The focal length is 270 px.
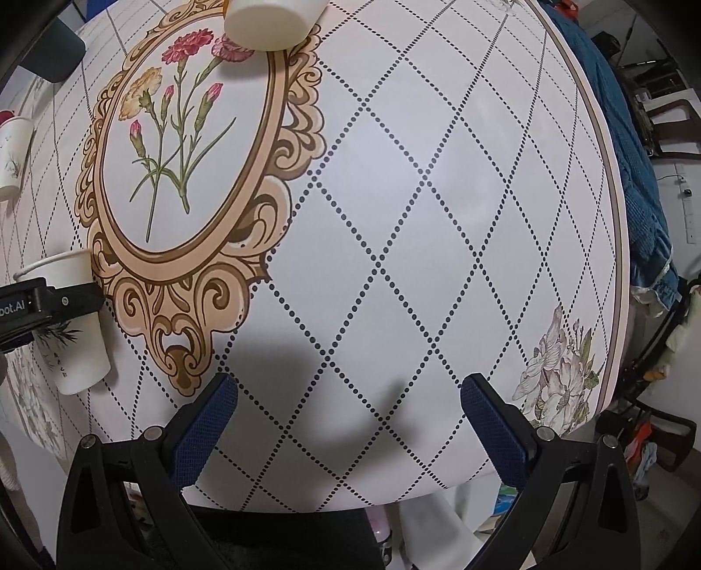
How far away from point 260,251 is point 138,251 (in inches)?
3.65

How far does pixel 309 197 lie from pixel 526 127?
0.630 feet

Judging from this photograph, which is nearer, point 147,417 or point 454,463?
point 147,417

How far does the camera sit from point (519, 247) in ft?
0.553

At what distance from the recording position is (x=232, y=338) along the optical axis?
158mm

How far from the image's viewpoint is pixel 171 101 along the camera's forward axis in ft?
0.424

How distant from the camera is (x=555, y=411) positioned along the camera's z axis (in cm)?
19.5

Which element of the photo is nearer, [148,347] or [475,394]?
[475,394]

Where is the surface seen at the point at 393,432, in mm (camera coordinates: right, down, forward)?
(32, 96, 176)

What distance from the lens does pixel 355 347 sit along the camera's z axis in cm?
16.6

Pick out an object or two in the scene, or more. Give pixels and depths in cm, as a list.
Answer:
- patterned tabletop (438, 197): 15.9 cm

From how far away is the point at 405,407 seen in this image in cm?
17.4

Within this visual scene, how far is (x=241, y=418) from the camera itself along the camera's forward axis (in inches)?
6.49

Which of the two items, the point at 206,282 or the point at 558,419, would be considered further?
the point at 558,419

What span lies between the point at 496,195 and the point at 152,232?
9.36 inches

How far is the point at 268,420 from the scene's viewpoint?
16.7 cm

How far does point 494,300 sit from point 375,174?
117 millimetres

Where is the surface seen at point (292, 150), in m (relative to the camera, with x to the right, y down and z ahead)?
(-0.034, -0.090, 0.146)
